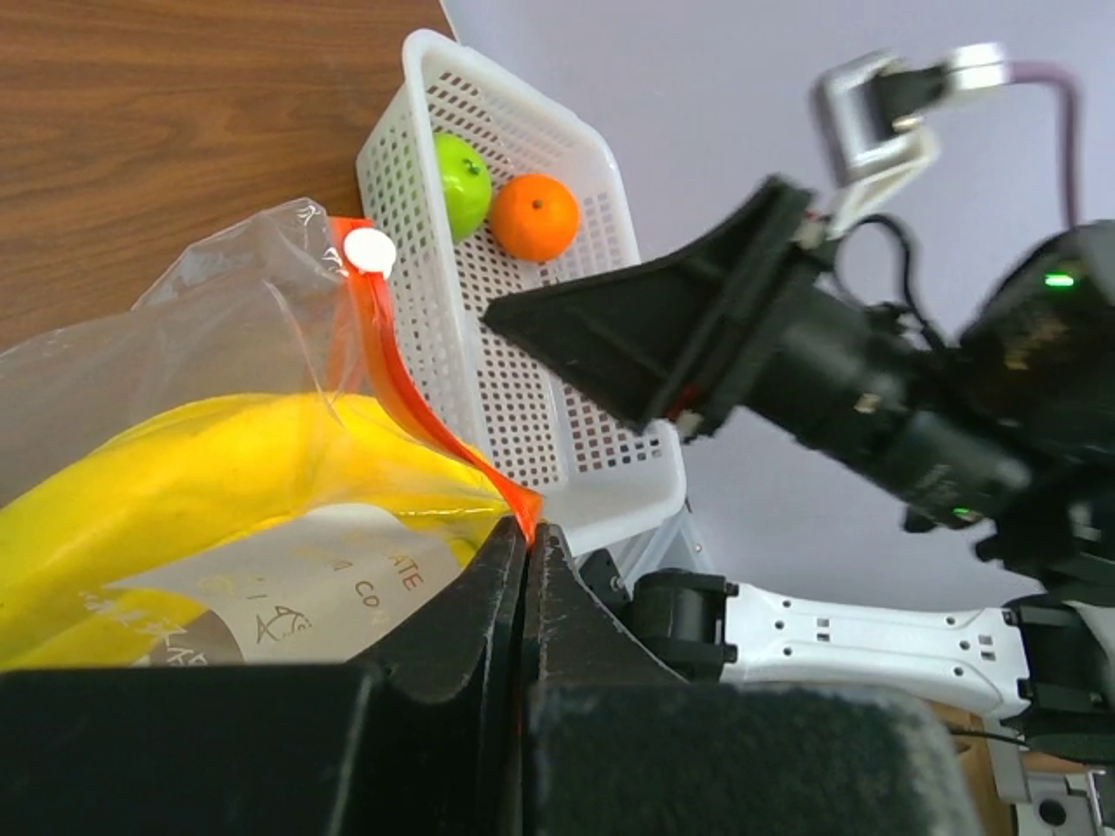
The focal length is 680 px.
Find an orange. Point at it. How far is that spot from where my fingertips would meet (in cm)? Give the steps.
Where the fingertips would meet: pixel (531, 535), depth ~ 14.8 cm
Orange: pixel (535, 213), depth ~ 57.0 cm
Forward = object depth - fingertip depth = 57.0 - 14.8 = 42.2 cm
Right of the fingertips ~ -2.0 cm
Down from the fingertips ~ -20.1 cm
Total distance = sqrt(forward**2 + right**2 + down**2) = sqrt(42.2**2 + (-2.0)**2 + (-20.1)**2) = 46.8 cm
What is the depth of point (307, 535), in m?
0.145
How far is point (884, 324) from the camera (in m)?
0.249
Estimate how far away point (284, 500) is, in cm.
14.6
